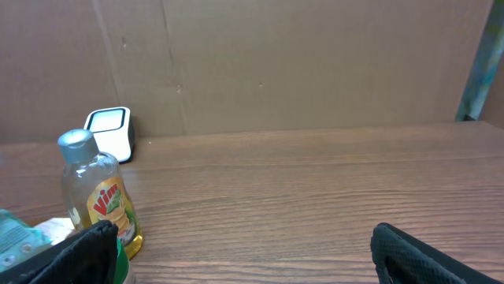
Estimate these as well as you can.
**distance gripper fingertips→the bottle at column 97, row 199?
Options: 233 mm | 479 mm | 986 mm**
233 mm

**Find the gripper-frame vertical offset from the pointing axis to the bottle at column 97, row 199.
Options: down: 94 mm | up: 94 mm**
down: 94 mm

